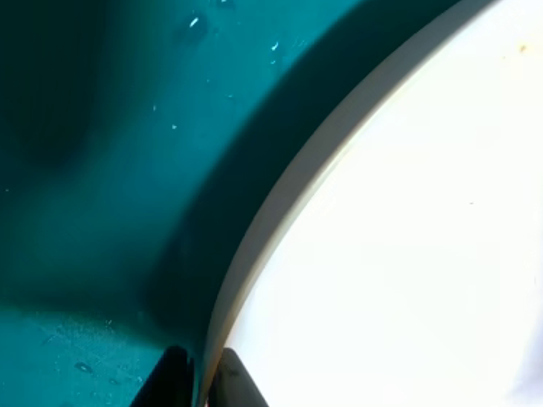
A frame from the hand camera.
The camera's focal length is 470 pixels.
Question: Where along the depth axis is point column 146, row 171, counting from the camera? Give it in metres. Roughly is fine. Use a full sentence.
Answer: Point column 146, row 171 appears at a camera distance of 0.08 m.

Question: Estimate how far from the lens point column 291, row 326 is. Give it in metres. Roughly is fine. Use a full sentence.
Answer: From where the picture was taken, point column 291, row 326 is about 0.10 m away.

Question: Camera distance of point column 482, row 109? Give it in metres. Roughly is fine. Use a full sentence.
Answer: In this image, the depth of point column 482, row 109 is roughly 0.10 m.

